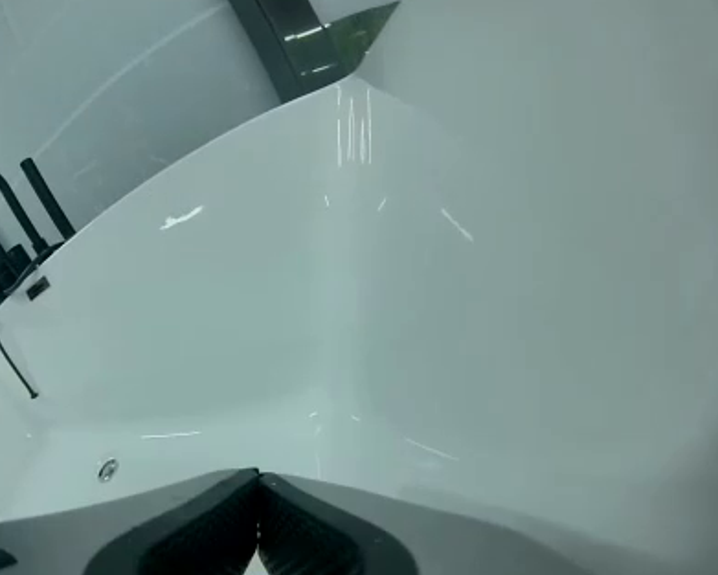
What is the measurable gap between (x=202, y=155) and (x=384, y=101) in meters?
0.235

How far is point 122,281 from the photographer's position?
1.142 ft

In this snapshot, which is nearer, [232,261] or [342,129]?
[342,129]

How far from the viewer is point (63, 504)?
271mm

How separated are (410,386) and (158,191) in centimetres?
44.7

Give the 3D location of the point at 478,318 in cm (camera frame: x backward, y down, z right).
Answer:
(-36.0, 3.5, 15.1)

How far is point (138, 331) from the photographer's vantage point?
1.228 feet

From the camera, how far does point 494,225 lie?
1.125ft

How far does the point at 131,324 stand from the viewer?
370 millimetres

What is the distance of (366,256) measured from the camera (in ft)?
1.191

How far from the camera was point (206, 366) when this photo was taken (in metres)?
0.403

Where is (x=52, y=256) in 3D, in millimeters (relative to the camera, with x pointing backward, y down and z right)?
(-319, -92, -552)

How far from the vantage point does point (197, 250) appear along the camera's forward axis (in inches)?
13.72

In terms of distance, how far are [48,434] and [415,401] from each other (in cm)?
105.3

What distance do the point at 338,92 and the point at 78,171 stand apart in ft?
3.374

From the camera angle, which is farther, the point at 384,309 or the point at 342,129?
the point at 384,309

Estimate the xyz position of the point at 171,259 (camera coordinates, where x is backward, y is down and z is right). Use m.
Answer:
(-0.348, -0.051, -0.268)

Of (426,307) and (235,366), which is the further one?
(235,366)

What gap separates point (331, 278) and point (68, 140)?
110.2cm

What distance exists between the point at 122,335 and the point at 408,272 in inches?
19.30

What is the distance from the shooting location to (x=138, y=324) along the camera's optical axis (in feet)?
1.217
